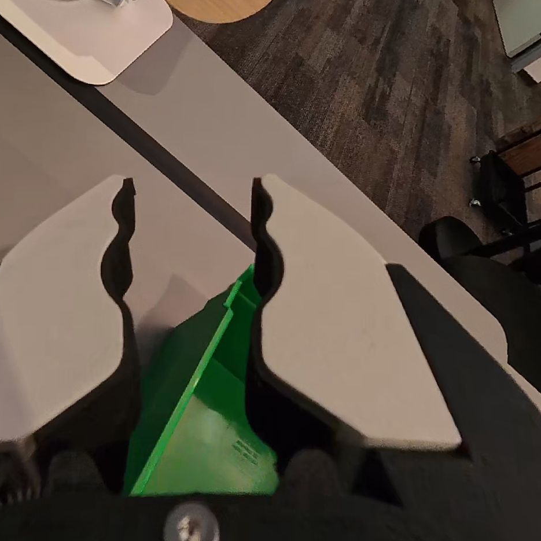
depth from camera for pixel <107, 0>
~0.39 meters
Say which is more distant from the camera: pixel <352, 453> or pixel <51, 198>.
Pixel <51, 198>
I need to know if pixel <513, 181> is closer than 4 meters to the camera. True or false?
True
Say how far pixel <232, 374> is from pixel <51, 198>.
~0.19 meters
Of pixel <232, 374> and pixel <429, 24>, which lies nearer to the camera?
Pixel <232, 374>
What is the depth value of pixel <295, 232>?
~0.11 meters
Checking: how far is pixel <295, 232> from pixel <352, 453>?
~0.05 meters
